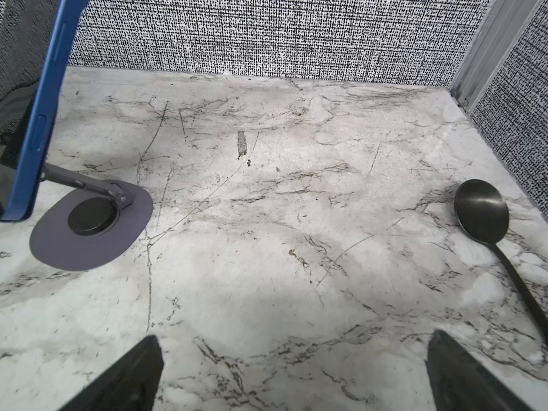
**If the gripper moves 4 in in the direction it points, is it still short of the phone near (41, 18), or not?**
Nope

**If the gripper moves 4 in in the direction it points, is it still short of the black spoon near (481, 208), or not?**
Yep

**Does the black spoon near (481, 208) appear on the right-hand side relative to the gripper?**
Yep

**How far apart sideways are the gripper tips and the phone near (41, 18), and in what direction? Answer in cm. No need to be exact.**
11 cm to the left

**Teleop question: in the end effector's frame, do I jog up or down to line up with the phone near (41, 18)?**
Up

